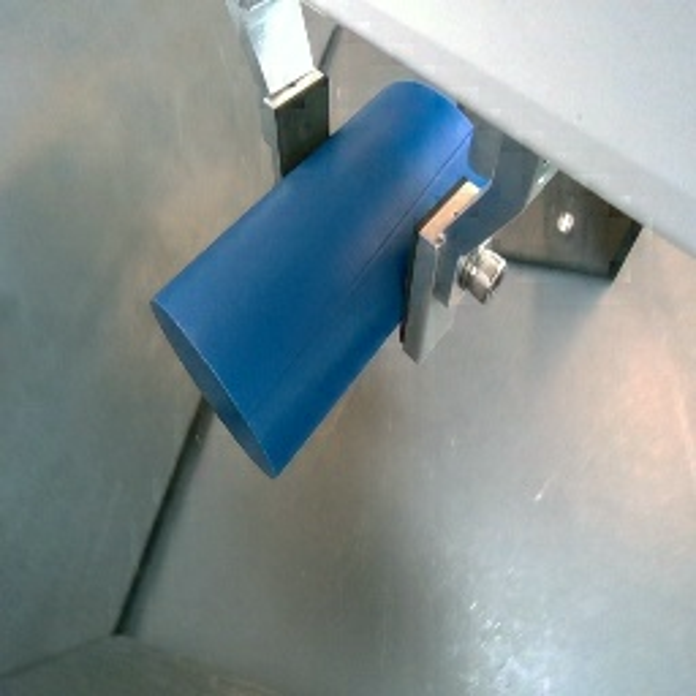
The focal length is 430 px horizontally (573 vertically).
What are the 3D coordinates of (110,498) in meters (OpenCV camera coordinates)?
(-0.099, 0.049, 0.180)

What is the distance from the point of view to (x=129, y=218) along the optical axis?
0.706 feet

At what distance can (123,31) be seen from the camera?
23.9cm

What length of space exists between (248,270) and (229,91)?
22.1 cm

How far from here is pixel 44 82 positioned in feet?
0.663

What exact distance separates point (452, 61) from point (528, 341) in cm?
20.6

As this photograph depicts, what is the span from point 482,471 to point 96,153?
22.7cm

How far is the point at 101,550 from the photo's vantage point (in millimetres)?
174

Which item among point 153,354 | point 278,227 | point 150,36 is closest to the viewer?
point 278,227

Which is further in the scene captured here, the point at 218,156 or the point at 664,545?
the point at 218,156

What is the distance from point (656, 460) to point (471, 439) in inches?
3.58

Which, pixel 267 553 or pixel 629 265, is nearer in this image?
pixel 267 553

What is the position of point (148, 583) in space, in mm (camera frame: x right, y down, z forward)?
(-85, 79, 187)

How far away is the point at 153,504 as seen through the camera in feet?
0.631

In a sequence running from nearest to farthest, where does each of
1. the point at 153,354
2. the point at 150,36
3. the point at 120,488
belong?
1. the point at 120,488
2. the point at 153,354
3. the point at 150,36

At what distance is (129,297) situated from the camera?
0.675 feet

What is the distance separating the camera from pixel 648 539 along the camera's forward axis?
192 mm

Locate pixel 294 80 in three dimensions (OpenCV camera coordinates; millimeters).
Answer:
(-14, -62, 130)

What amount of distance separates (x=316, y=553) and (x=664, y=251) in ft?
0.871

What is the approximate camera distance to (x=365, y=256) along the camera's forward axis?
11.4 centimetres

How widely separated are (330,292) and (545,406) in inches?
6.48

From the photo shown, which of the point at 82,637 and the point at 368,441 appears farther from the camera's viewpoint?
the point at 368,441

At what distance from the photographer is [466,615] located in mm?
179
